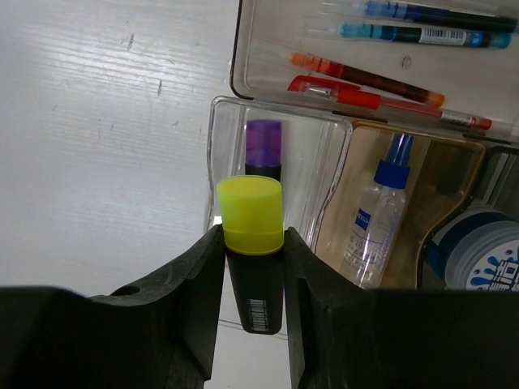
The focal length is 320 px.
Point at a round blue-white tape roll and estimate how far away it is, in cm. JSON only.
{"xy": [480, 255], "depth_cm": 19.2}
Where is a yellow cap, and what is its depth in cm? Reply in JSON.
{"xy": [252, 217], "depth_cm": 12.9}
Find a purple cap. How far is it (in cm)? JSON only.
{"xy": [263, 146], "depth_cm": 22.8}
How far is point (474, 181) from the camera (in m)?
0.185
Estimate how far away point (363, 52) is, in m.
0.221
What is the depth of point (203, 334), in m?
0.100
